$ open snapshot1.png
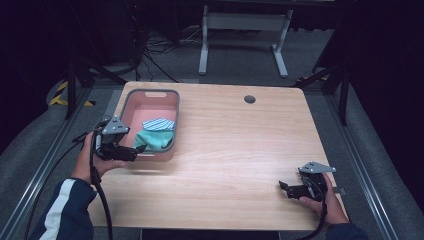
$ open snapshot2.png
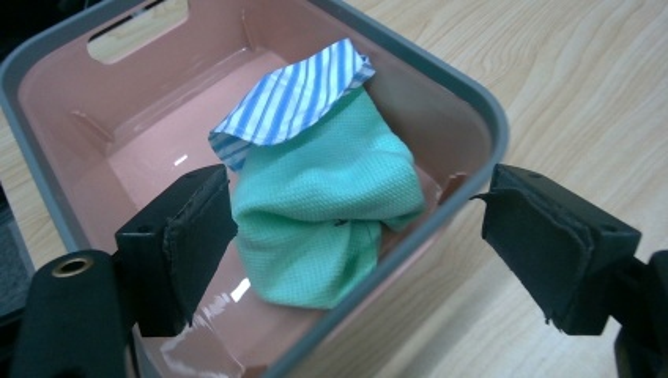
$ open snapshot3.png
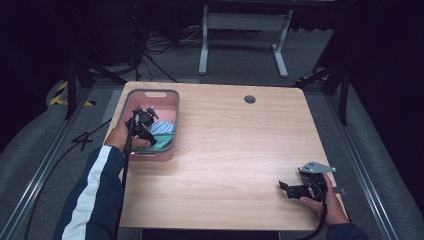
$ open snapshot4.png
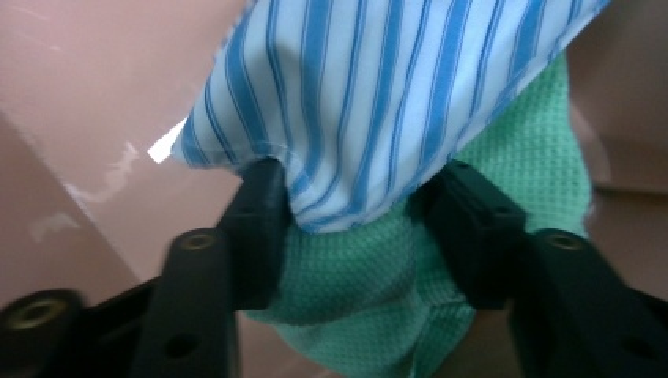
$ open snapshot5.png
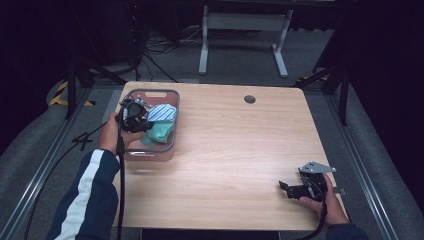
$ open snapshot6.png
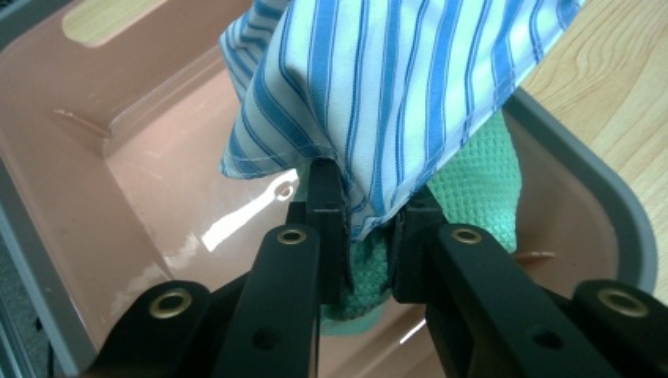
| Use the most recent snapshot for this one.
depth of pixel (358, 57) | 8 centimeters |
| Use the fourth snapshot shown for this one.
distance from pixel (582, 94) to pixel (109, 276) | 20 centimeters |
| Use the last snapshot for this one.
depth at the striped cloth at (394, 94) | 8 centimeters |
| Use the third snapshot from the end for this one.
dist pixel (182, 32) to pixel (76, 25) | 4 centimeters |
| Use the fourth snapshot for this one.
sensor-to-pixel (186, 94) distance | 13 centimeters |
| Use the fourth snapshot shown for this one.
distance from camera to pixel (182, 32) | 13 centimeters |
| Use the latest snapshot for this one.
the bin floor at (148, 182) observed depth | 23 centimeters |
